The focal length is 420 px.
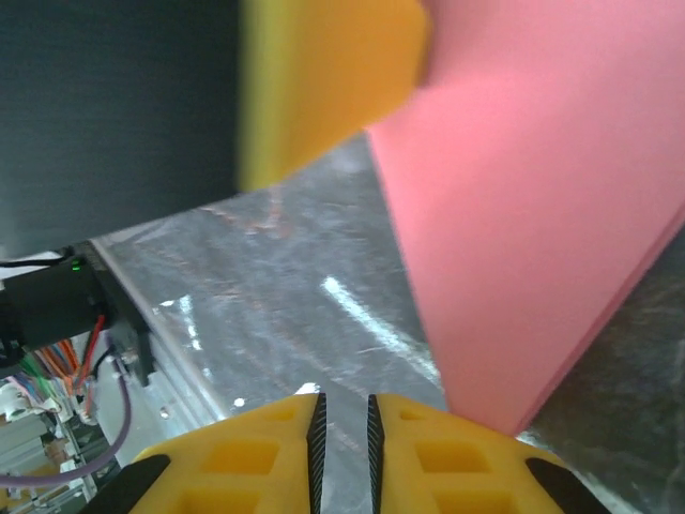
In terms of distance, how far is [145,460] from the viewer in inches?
2.46

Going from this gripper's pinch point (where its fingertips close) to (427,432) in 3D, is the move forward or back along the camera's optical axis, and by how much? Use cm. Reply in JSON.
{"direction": "back", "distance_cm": 2.1}

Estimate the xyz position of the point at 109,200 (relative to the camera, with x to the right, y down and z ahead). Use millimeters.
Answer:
(-29, -7, 52)

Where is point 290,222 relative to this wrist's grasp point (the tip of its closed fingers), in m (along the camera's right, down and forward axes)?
(-0.017, -0.044, 0.030)

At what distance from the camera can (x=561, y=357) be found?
7.4 cm

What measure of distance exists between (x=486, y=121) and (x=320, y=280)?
0.066 m

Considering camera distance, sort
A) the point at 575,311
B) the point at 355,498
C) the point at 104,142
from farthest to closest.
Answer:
the point at 355,498, the point at 575,311, the point at 104,142

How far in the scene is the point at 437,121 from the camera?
0.077 metres

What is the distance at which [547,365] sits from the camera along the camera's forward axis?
2.99 inches

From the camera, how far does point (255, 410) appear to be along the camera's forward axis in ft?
0.261

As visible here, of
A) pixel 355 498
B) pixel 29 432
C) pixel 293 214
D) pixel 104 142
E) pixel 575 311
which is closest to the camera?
pixel 104 142

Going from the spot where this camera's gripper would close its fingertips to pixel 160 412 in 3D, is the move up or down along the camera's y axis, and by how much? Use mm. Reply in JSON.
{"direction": "down", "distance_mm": 97}

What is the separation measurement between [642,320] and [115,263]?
333mm

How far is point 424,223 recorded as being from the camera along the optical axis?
3.43 inches

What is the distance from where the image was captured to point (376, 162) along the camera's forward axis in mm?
92

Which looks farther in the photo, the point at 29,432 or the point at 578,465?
the point at 29,432

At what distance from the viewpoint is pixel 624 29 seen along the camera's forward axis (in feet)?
0.176

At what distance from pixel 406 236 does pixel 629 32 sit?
0.168 ft

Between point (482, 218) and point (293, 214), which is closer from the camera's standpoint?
point (482, 218)

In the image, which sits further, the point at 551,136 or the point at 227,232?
the point at 227,232

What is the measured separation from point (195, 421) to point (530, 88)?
11.22 inches

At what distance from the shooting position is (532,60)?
6.3 cm

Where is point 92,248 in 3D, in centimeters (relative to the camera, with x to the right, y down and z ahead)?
(-21.8, -0.4, 35.6)

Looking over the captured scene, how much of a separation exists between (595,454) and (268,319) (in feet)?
0.354

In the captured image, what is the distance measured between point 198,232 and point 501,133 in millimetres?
139

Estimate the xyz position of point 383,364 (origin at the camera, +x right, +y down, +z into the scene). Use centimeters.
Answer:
(1.0, 2.9, 11.1)

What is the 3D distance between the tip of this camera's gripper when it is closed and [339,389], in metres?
0.038
